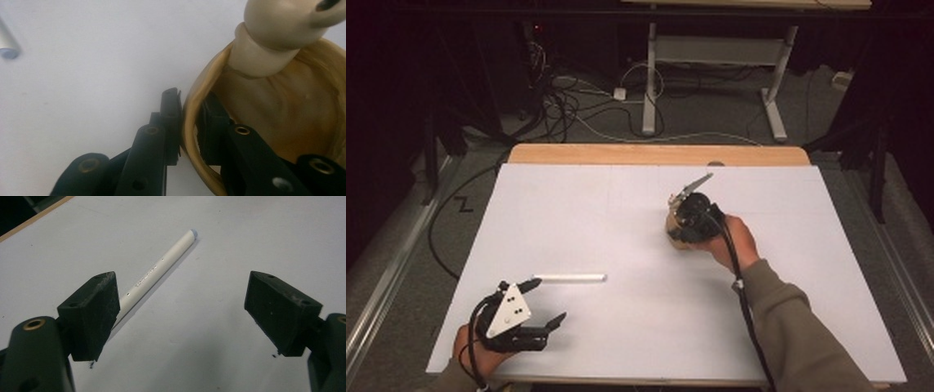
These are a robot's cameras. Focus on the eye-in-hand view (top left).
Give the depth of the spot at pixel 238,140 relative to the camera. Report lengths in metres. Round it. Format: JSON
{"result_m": 0.06}
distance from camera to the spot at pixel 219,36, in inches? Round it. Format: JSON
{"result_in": 6}
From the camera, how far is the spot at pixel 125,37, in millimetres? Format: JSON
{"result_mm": 163}
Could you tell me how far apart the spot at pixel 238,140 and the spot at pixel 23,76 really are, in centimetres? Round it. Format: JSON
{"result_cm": 18}
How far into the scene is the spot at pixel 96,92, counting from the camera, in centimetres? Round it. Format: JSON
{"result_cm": 15}
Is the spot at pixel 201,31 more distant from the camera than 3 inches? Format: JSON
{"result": true}
